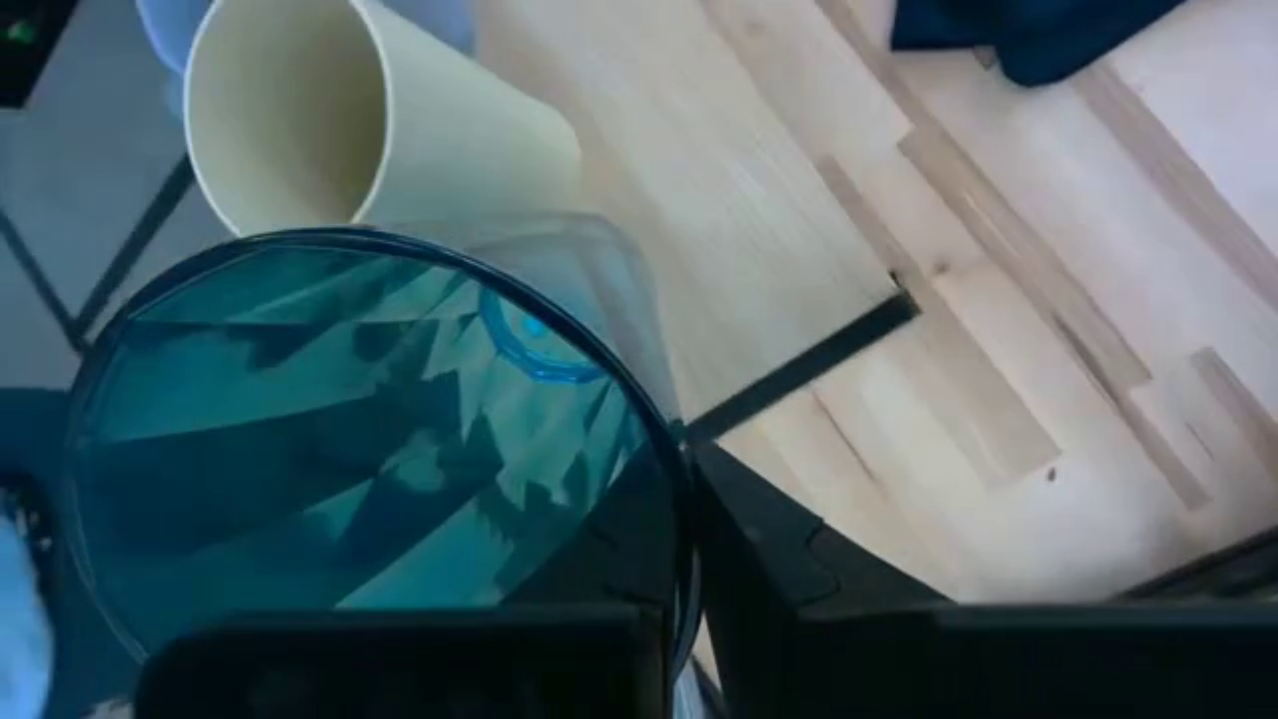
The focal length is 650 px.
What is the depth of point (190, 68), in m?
0.19
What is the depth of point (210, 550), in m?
0.13
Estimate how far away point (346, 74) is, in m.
0.22
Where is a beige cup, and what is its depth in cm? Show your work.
Position in the image: (356, 128)
Edge pixels: (185, 121), (522, 95)
Size in pixels = sqrt((522 - 185)^2 + (121 - 95)^2) = 338 px
Real size: about 10.9 cm
Depth = focal length * real size / size in pixels = 650 * 10.9 / 338 = 21.0 cm
